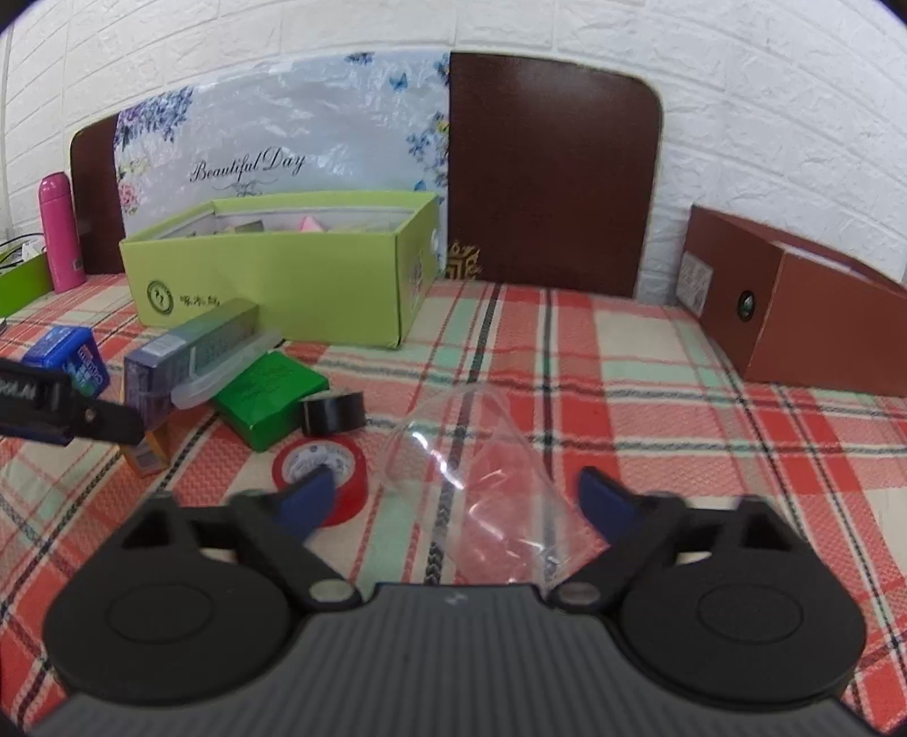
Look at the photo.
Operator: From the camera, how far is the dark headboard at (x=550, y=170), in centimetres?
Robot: 37.9 cm
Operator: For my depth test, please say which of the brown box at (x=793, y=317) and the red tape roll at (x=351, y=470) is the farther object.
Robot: the brown box
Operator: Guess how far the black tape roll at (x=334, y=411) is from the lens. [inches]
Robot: 8.4 in
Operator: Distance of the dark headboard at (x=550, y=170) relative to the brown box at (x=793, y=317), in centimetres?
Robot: 26.5 cm
